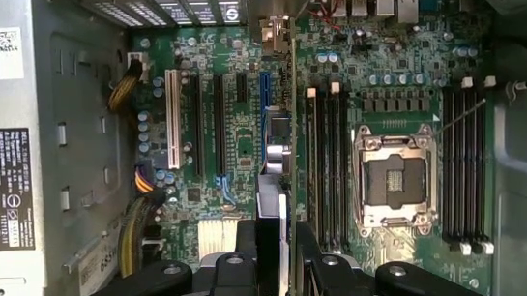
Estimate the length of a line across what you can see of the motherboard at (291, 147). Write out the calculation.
Physical span ≈ 31.6 cm
Edge pixels: (138, 149), (492, 145)
Apparent span = √((492 − 138)² + (149 − 145)²) = 354 px
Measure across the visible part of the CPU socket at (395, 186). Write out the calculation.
Physical span ≈ 8.2 cm
Edge pixels: (394, 136), (396, 226)
Apparent span = √((396 − 394)² + (226 − 136)²) = 90 px
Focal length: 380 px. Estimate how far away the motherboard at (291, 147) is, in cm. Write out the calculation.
Distance = focal length × physical span / apparent span = 380 × 31.6 / 354 = 33.9 cm
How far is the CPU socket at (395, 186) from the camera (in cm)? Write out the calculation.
Distance = focal length × physical span / apparent span = 380 × 8.2 / 90 = 34.6 cm
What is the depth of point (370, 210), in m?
0.34
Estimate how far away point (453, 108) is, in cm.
34.0
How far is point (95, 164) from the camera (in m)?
0.27
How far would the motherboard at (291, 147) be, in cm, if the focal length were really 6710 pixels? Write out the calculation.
Distance = focal length × physical span / apparent span = 6710 × 31.6 / 354 = 599.0 cm
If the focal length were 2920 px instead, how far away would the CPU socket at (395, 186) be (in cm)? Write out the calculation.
Distance = focal length × physical span / apparent span = 2920 × 8.2 / 90 = 266.0 cm
